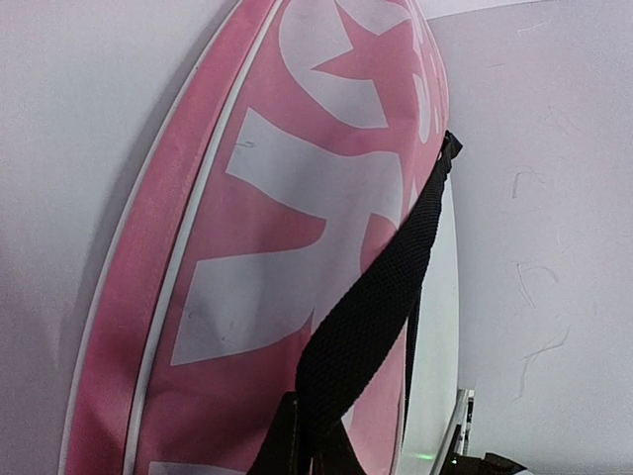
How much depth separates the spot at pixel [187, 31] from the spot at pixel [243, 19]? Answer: Around 1.0 inches deeper.
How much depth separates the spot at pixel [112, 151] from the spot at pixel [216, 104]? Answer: Around 1.3 inches deeper.
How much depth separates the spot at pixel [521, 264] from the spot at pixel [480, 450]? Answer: Around 5.2 inches deeper.
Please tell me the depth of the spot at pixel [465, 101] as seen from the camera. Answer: Close to 19.6 inches.
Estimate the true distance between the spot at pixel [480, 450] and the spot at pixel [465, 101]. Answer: Roughly 31.7 inches.
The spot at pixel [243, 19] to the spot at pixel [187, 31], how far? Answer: About 1.4 inches.
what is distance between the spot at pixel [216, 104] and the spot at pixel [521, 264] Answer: Looks like 23.1 inches.
